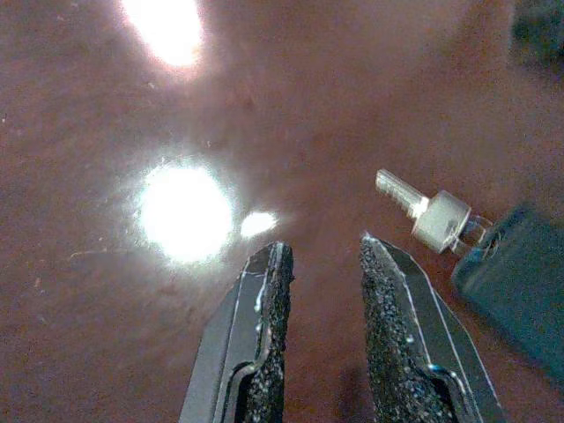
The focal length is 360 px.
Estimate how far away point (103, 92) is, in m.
0.24
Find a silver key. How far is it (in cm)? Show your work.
Location: (441, 216)
Edge pixels: (376, 181), (460, 233)
Size in pixels = √((460 - 376)² + (233 - 181)²) = 99 px
True size ≈ 4.9 cm
Depth = focal length × true size / size in pixels = 360 × 4.9 / 99 = 17.8 cm
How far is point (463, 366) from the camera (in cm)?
6.5
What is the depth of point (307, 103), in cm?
22.1
